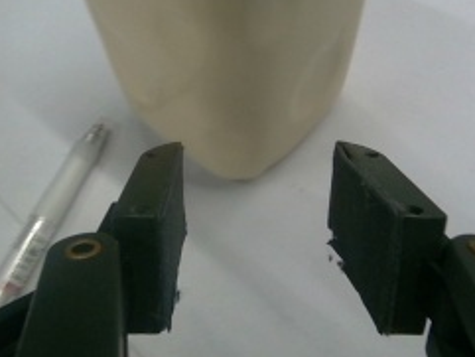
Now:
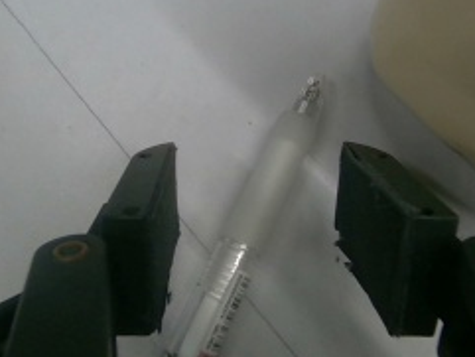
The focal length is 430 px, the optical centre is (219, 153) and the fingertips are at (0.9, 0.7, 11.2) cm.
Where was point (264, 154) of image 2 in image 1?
[65, 169]
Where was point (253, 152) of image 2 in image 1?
[59, 170]
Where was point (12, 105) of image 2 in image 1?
out of view
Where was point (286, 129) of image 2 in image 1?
[78, 151]
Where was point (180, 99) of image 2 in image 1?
[22, 146]
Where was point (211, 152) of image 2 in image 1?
[37, 175]
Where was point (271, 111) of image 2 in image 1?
[71, 143]
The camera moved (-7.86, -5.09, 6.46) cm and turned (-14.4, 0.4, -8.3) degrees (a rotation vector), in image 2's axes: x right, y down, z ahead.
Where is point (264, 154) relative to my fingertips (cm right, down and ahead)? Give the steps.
Same point in image 1: (65, 169)
Lens distortion: small
Corrected for the turn = (65, 169) rotated by (14.4, -0.4, 8.3) degrees = (64, 36)
Disparity in x = 64 - 264 = -200 px
Pixels from centre = 64 - 219 = -155 px
Depth = (focal length · move right - pixels from centre · move ahead) / disparity = (430 · (-7.86) - (-155) · 6.46) / (-200) = (-3379.8 - (-1001.3)) / (-200) = -2378.5 / (-200) = 11.9 cm
Right of the camera = (x - centre x) · depth / focal length = (264 - 219) · 11.9 / 430 = 1.2 cm
Down from the camera = (y - centre y) · depth / focal length = (154 - 153) · 11.9 / 430 = 0.0 cm
From the fingertips = (right, down, depth) - fingertips = (1.2, 0.0, 11.9) - (0.9, 0.7, 11.2) = (0.3, -0.7, 0.7) cm
Between the fingers? maybe
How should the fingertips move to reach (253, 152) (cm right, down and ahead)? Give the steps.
Same point in image 1: (59, 170)
Lens distortion: small
Corrected for the turn = (59, 170) rotated by (14.4, -0.4, 8.3) degrees = (58, 36)
Disparity in x = 58 - 253 = -195 px
Pixels from centre = 58 - 219 = -161 px
Depth = (focal length · move right - pixels from centre · move ahead) / disparity = (430 · (-7.86) - (-161) · 6.46) / (-195) = (-3379.8 - (-1040.06)) / (-195) = -2339.74 / (-195) = 12.0 cm
Right of the camera = (x - centre x) · depth / focal length = (253 - 219) · 12.0 / 430 = 0.9 cm
Down from the camera = (y - centre y) · depth / focal length = (152 - 153) · 12.0 / 430 = 0.0 cm
From the fingertips = (right, down, depth) - fingertips = (0.9, 0.0, 12.0) - (0.9, 0.7, 11.2) = (0.0, -0.7, 0.8) cm
Between the fingers? maybe
